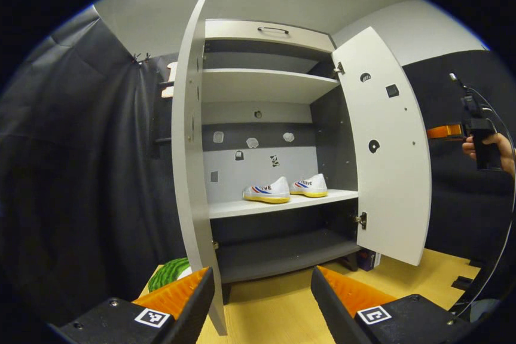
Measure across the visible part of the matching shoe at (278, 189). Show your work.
Actual size ≈ 25.0 cm
Edge pixels: (242, 195), (324, 183)
Size in pixels = √((324 - 242)² + (195 - 183)²) = 83 px
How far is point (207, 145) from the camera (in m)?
0.672
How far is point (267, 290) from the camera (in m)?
0.489
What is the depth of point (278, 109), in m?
0.731
